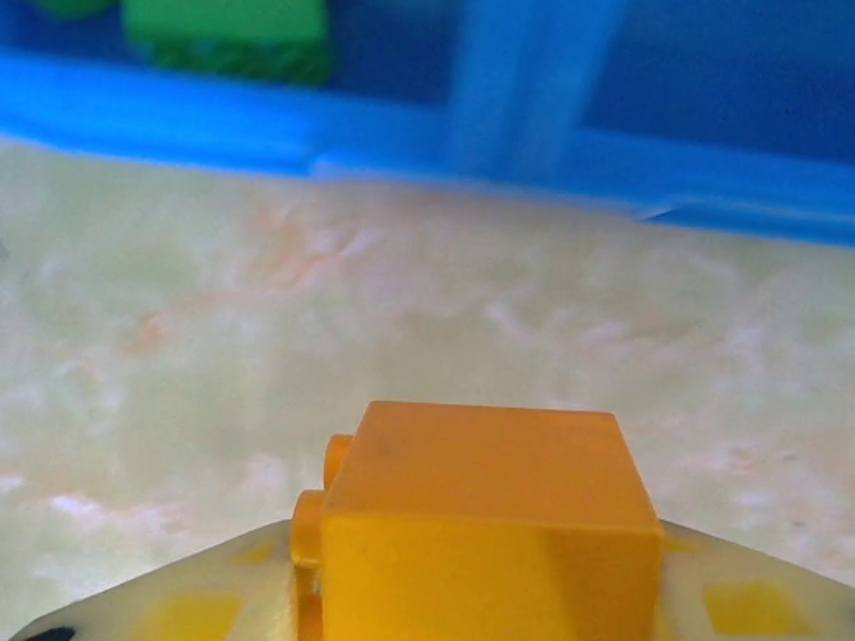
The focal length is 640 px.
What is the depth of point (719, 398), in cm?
20.7
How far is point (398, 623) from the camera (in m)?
0.07
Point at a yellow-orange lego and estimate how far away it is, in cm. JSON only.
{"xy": [479, 541], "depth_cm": 7.2}
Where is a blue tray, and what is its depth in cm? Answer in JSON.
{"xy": [732, 68], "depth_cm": 20.0}
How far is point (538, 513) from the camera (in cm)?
7.3
